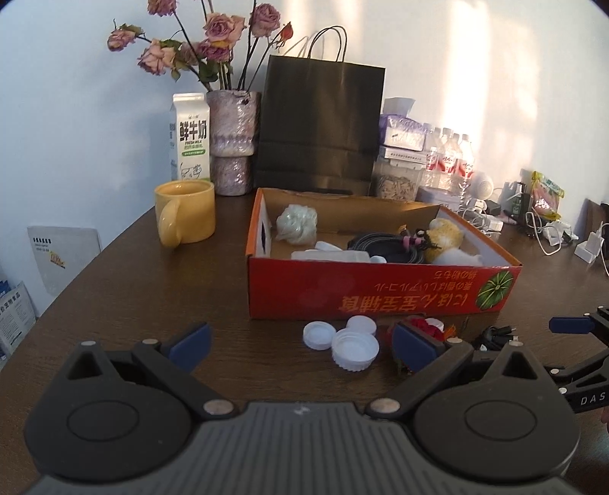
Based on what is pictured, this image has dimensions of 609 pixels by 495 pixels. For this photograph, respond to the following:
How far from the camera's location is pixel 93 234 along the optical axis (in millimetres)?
766

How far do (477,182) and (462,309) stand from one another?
556mm

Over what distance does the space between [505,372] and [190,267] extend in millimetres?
349

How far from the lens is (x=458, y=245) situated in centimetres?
36.9

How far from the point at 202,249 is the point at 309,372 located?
25.2 cm

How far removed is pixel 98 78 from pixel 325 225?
2.590 ft

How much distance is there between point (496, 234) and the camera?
59.9 centimetres

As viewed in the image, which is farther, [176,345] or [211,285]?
[211,285]

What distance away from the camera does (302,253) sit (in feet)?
0.997

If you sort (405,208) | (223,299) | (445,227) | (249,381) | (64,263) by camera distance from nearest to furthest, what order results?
(249,381) < (223,299) < (445,227) < (405,208) < (64,263)

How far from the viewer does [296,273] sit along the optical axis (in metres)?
0.246

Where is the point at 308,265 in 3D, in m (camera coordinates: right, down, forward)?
(0.005, 0.010, 0.243)

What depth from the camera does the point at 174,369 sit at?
73 mm

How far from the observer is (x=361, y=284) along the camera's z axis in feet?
0.846

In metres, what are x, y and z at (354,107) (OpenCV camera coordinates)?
(0.110, -0.313, 0.543)

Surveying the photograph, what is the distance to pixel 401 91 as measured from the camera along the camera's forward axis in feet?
2.019

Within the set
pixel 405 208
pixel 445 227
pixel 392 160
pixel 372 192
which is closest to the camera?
pixel 445 227

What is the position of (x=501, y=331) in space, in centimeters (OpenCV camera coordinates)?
(22.0, 8.6, 25.1)

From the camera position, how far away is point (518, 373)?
0.227ft

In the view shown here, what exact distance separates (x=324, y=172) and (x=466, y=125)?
1.506 feet

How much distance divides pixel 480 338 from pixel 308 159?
0.488m

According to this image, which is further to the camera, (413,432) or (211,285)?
(211,285)
